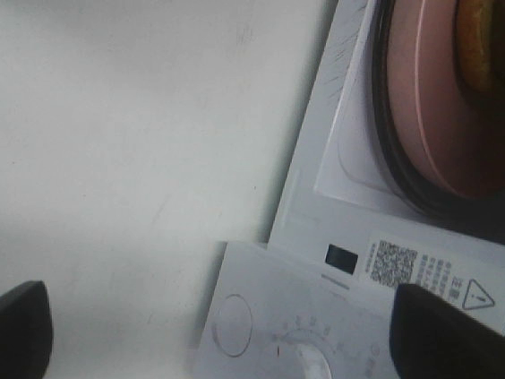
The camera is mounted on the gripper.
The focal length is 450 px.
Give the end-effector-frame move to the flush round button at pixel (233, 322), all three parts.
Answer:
right by 10 millimetres / down by 103 millimetres / forward by 136 millimetres
